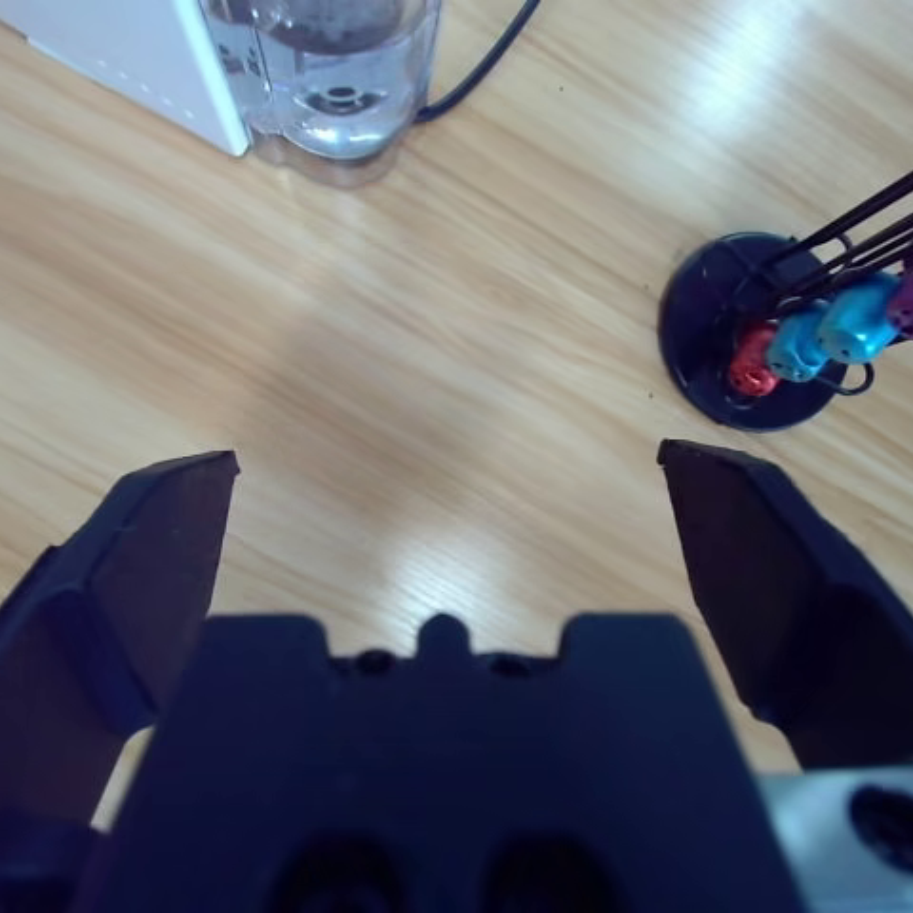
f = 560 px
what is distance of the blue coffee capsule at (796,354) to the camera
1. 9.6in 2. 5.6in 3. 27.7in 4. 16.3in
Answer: 1. 9.6in
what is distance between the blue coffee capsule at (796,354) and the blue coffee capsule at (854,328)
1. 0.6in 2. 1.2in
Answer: 2. 1.2in
